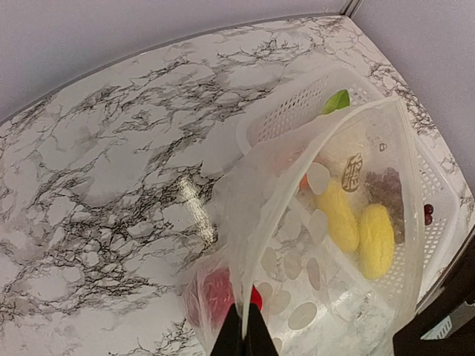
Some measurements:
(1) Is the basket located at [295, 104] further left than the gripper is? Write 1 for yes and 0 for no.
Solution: 0
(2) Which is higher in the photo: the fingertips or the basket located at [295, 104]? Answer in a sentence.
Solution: In the photo, the basket located at [295, 104] appears higher than the fingertips.
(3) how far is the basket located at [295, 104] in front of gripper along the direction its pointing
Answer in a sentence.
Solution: Looking down the gripper's axis, the fingertips are behind the basket located at [295, 104] by 31.4 centimeters.
